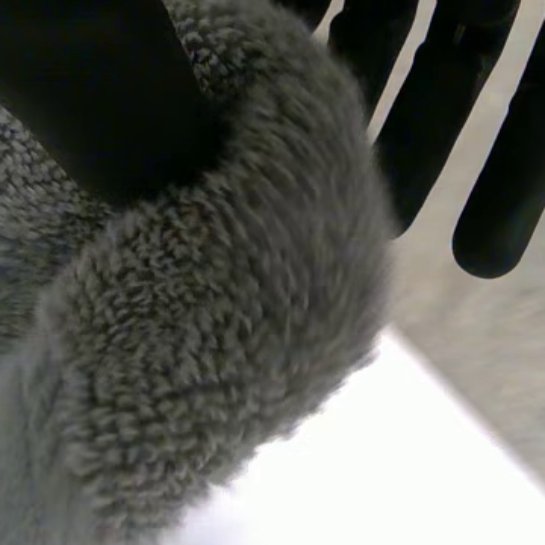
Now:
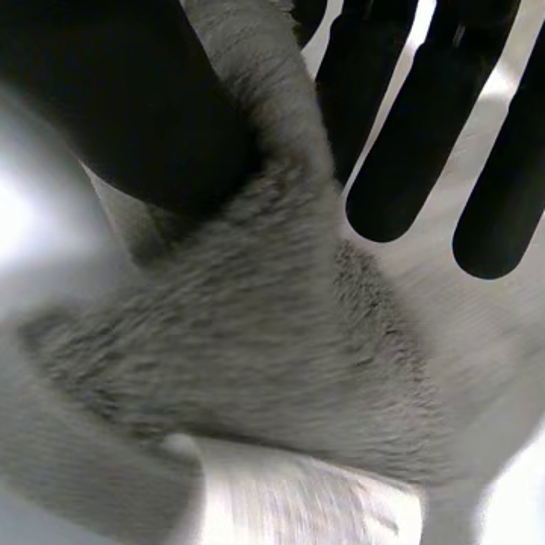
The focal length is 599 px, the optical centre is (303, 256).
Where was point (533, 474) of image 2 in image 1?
out of view
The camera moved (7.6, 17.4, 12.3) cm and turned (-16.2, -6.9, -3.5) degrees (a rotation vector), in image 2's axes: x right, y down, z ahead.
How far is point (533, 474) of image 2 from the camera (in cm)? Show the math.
Match in image 1: out of view, so can't triangulate
Depth ≈ 19.8 cm
